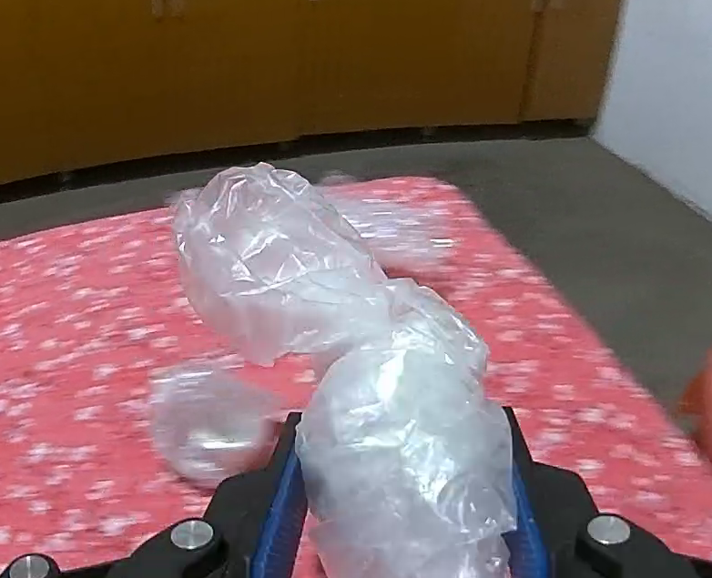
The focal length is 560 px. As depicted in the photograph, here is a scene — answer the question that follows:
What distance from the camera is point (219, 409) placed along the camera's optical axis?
0.816ft

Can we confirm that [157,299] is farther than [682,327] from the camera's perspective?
No

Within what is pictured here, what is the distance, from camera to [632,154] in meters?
1.848

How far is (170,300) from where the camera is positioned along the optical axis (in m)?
0.376

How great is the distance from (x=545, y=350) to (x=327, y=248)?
25.5 cm

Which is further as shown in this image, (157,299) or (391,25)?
(391,25)

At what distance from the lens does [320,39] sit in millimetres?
1521

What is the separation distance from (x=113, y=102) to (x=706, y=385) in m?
1.575

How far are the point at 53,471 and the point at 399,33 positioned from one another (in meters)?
1.607

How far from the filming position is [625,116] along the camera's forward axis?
183.7 centimetres

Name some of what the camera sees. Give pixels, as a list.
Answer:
- long crumpled clear plastic bag [394,421]

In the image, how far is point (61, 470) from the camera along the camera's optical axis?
0.847ft

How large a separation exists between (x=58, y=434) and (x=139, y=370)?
0.065 metres

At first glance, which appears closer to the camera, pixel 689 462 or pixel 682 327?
pixel 689 462

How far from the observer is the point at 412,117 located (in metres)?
1.772

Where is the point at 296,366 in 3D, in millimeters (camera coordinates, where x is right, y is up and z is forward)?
(-36, -46, 330)

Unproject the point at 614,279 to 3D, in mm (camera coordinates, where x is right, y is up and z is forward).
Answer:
(631, 22, 1275)

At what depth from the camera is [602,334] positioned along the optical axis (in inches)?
43.95
